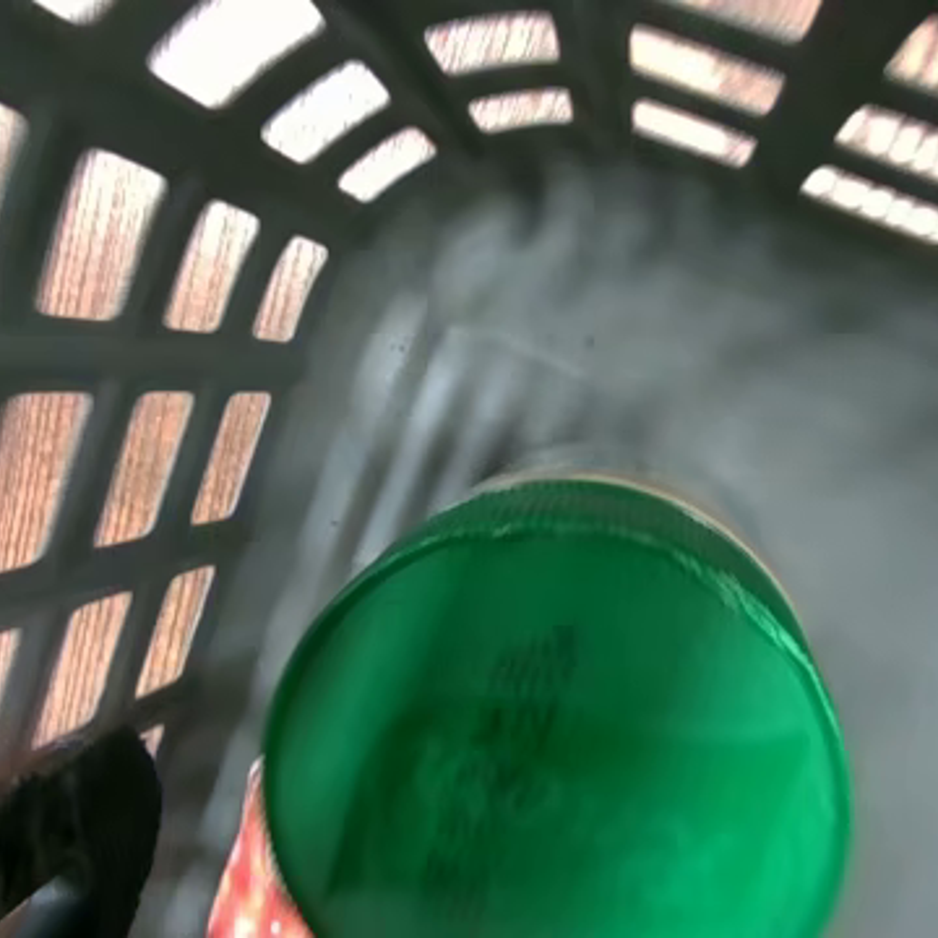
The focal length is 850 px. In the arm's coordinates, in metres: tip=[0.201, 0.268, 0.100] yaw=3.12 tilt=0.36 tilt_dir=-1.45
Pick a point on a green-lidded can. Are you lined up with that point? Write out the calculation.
Green-lidded can: at (553, 717)
Spot straight below the gripper: (588, 770)
Error right in the picture ~ -0.004 m
Error up in the picture ~ 0.007 m
Picture right, in the arm's axes = (cos(yaw), sin(yaw)) = (cos(3.12), sin(3.12)) = (-1.000, 0.022)
Picture up, in the arm's axes = (-sin(yaw), cos(yaw)) = (-0.022, -1.000)
Move = error right * picture right + error up * picture up = -0.004 * (-1.000, 0.022) + 0.007 * (-0.022, -1.000) = (0.004, -0.007) m
Goal = tip + move = (0.201, 0.268) + (0.004, -0.007) = (0.205, 0.261) m
Length of the move = sqrt(0.004**2 + (-0.007)**2) = 0.008 m
Lined up (within 0.02 m)? 0.008 < 0.02, so yes
